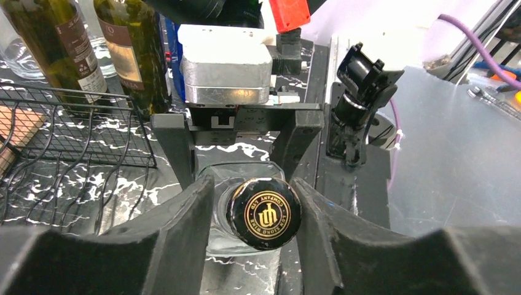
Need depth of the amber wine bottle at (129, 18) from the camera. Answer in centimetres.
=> 31.3
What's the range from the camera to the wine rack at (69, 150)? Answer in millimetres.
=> 367
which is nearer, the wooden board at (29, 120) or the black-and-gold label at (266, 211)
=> black-and-gold label
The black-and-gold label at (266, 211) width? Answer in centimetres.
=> 1.9
